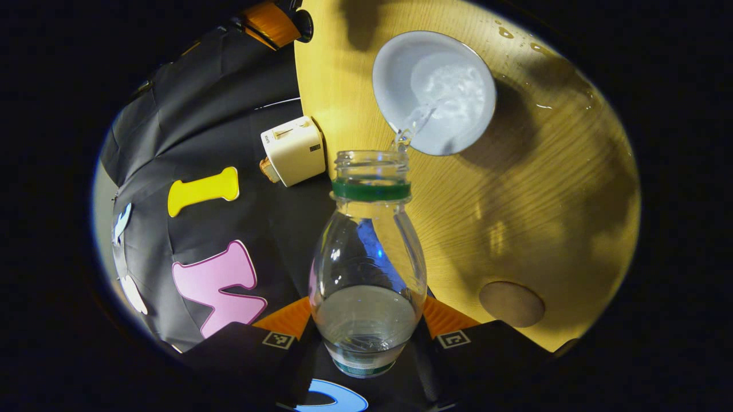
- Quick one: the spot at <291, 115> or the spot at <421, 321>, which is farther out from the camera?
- I'd go with the spot at <291, 115>.
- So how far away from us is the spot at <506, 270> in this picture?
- Roughly 12.1cm.
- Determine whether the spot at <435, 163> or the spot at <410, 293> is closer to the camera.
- The spot at <410, 293> is the nearer one.
